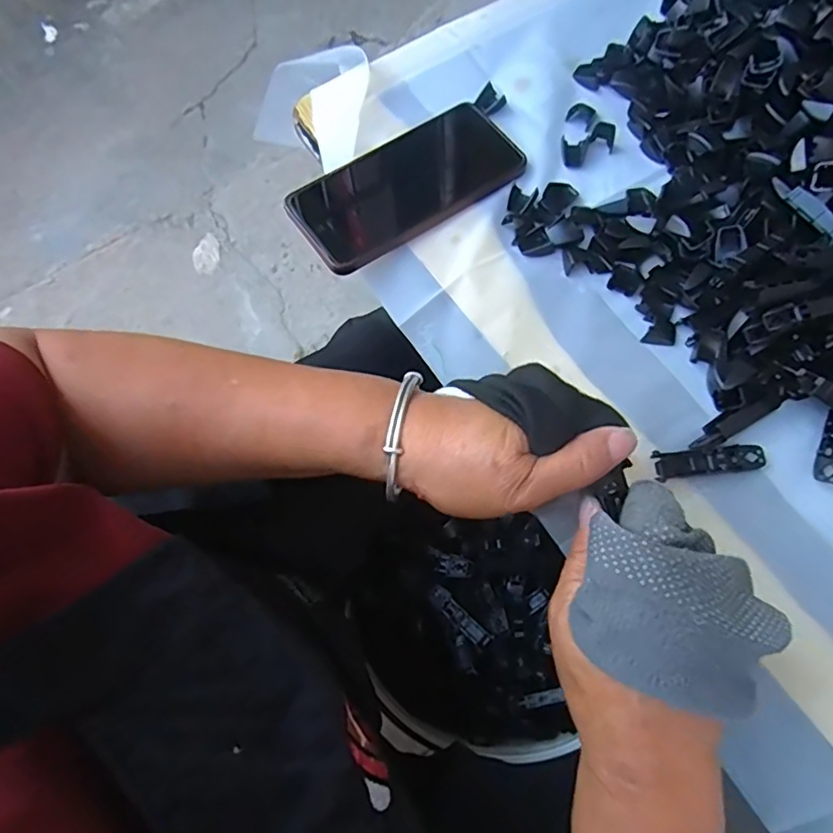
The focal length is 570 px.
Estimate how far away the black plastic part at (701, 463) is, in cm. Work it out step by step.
Opposite edges: (654, 467), (765, 456)
Actual size parallel to the image plane ≈ 6.5 cm
Apparent size = √((765 - 654)² + (467 - 456)²) = 112 px
Distance = focal length · actual size / apparent size = 570 · 6.5 / 112 = 33.1 cm
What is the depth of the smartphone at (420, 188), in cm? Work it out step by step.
Opposite edges: (307, 241), (503, 131)
Actual size parallel to the image plane ≈ 16.5 cm
Apparent size = √((503 - 307)² + (241 - 131)²) = 225 px
Distance = focal length · actual size / apparent size = 570 · 16.5 / 225 = 41.8 cm
